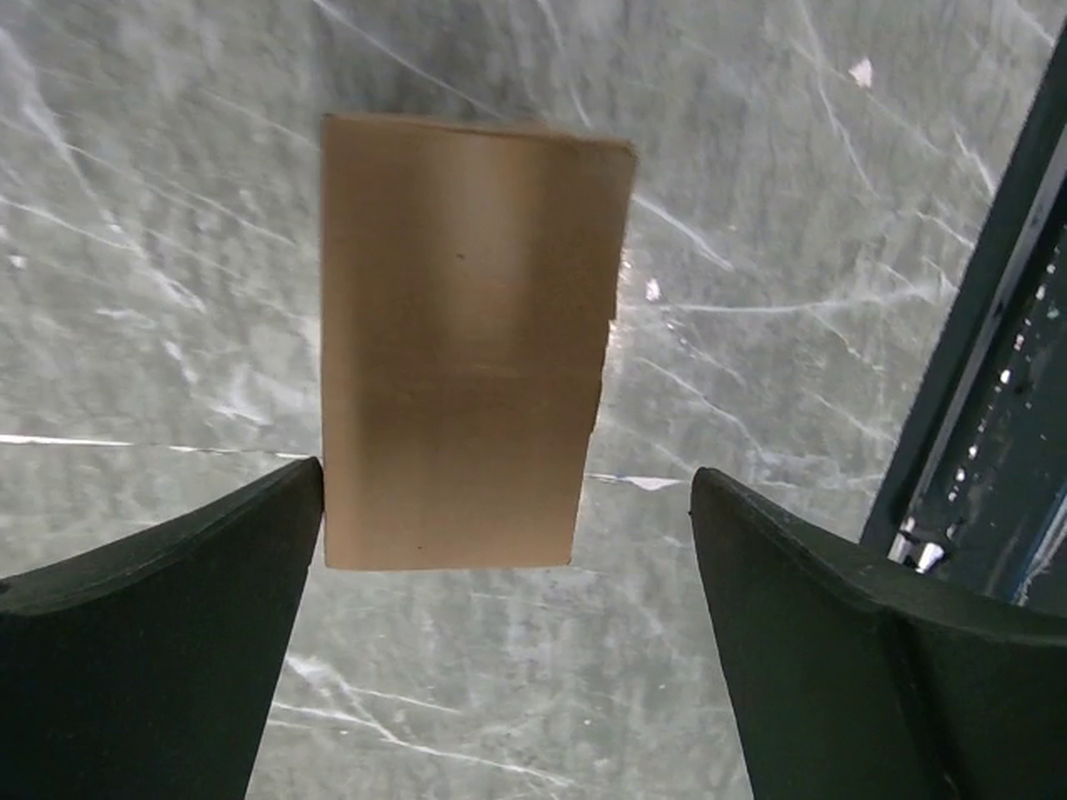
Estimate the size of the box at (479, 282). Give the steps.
Real size: about 10.0 cm
Opposite edges: (479, 127), (479, 567)
Size in the image = 567 - 127 = 440 px
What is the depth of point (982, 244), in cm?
26.9
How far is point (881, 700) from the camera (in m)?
0.069
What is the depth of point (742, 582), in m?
0.115
